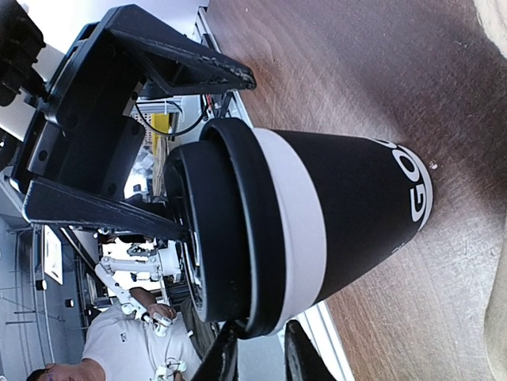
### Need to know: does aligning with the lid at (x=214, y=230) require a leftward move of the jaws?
yep

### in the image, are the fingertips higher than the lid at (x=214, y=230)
nope

